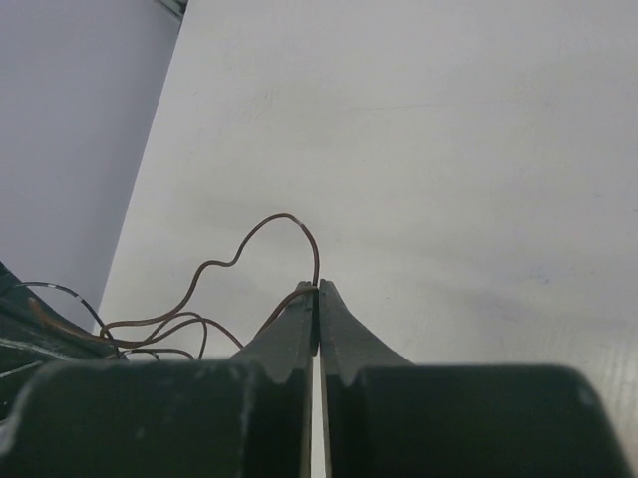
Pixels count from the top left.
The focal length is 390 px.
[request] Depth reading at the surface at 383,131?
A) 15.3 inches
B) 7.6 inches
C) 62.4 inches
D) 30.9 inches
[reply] A
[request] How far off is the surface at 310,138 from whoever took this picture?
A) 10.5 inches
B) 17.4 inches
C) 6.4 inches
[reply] B
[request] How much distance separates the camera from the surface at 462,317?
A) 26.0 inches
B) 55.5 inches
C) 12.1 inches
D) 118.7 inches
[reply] C
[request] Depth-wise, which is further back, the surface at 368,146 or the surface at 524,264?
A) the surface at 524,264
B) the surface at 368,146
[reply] B
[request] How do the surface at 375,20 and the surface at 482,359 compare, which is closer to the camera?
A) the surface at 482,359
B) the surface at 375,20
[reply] A
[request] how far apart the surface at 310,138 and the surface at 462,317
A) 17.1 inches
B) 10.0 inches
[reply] B
